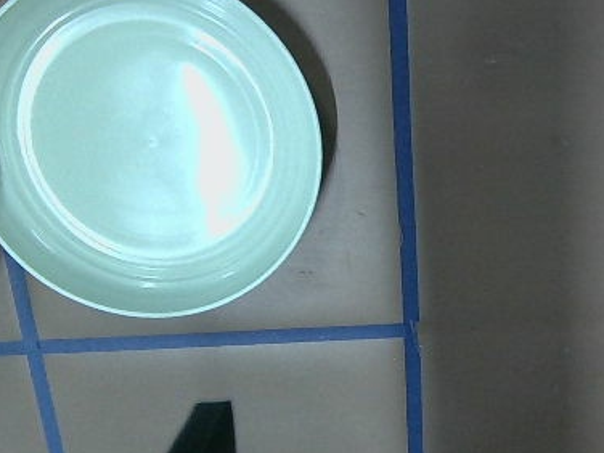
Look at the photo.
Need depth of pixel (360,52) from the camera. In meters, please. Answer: 0.403
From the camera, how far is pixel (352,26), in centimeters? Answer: 39.8
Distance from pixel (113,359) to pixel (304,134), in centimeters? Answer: 19.2
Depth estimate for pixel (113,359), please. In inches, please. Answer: 19.1
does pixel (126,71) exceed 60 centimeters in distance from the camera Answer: No.
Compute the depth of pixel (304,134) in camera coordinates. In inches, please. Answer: 16.2
